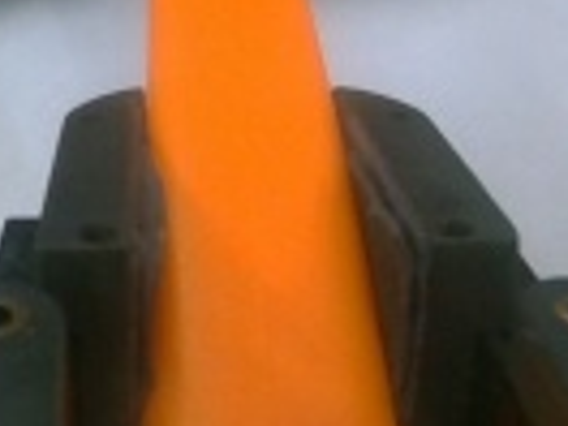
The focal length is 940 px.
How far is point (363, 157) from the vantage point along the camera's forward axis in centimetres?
9.7

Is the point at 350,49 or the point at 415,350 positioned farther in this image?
the point at 350,49

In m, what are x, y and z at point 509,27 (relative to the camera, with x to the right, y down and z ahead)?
(0.056, -0.047, 0.241)

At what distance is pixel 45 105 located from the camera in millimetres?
265

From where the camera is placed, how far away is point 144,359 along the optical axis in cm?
8.3

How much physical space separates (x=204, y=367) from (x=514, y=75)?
0.542 ft

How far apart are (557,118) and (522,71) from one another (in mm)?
19

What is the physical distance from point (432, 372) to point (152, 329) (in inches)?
0.96

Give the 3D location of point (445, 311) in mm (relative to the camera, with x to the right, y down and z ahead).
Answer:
(13, 8, 82)

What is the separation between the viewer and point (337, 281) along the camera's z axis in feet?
0.289

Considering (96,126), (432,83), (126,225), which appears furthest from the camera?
(432,83)

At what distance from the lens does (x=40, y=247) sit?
0.076 metres

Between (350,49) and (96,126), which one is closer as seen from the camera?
(96,126)

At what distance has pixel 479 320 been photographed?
8.2cm

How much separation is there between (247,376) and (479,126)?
0.149 m

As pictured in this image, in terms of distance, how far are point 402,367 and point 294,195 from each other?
19 mm

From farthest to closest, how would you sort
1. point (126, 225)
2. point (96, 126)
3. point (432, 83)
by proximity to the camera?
point (432, 83)
point (96, 126)
point (126, 225)

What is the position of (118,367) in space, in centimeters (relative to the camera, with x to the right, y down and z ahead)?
(-1.4, 1.3, 8.0)

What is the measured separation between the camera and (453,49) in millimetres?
240

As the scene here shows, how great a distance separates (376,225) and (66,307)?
0.097 feet

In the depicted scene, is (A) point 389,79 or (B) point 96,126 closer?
(B) point 96,126

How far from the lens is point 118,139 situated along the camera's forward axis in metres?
0.097

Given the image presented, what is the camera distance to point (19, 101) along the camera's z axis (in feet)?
0.882
